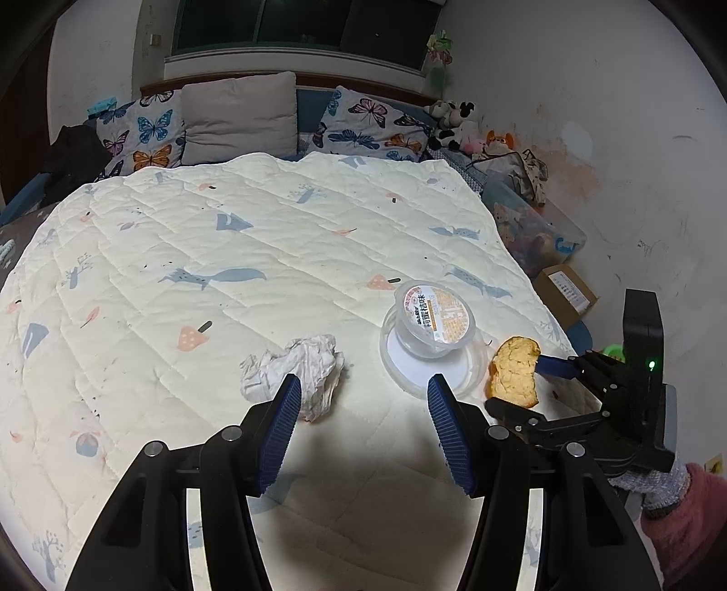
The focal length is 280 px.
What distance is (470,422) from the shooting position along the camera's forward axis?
8.5 centimetres

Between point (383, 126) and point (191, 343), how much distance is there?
1476 millimetres

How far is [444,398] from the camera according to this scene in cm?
10.0

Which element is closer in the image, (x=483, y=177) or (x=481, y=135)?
(x=483, y=177)

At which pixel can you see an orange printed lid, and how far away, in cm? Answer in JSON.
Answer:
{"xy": [432, 323], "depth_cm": 21.5}

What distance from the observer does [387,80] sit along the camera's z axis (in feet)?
5.467

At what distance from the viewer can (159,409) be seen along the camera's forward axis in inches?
5.84

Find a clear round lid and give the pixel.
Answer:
[409, 368]

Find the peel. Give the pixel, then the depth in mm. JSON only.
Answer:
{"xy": [514, 373], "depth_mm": 221}

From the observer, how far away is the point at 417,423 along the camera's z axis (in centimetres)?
18.9

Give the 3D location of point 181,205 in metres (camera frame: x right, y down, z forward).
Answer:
(-0.242, -0.139, 0.297)

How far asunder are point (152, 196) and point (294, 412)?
1.317 feet

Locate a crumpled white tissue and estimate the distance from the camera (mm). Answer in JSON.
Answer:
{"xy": [316, 371], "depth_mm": 146}

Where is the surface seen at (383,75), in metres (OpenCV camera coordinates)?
(0.157, -1.843, 1.635)

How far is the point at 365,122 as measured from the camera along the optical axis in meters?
1.221

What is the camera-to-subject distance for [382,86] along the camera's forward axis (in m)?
1.410

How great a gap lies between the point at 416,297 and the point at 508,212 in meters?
0.947

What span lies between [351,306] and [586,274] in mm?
1116

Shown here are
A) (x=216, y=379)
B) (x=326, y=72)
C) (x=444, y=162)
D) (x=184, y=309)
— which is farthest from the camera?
(x=326, y=72)

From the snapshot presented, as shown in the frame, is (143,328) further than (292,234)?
No

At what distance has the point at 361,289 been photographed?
26.5 centimetres
